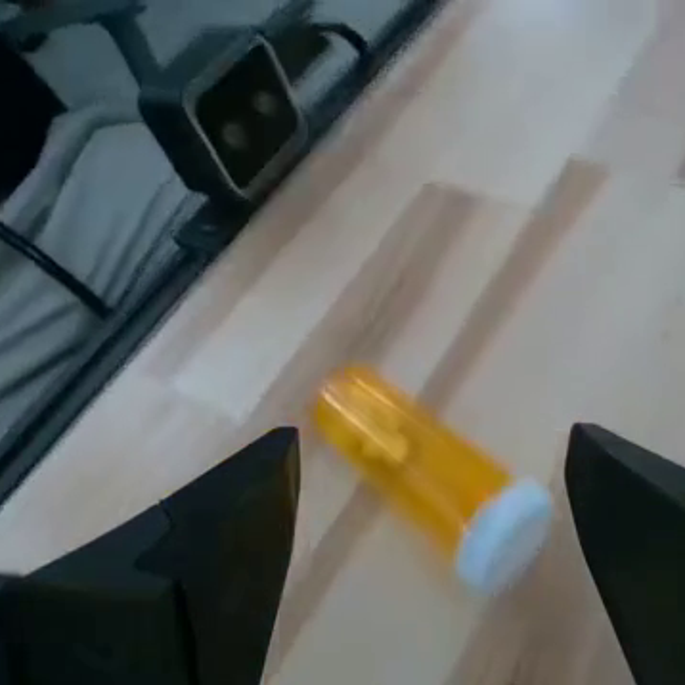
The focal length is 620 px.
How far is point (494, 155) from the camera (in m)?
0.227
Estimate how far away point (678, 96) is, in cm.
22.1
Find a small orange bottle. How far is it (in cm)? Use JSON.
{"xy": [483, 509], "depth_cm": 13.1}
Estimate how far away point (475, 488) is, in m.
0.138
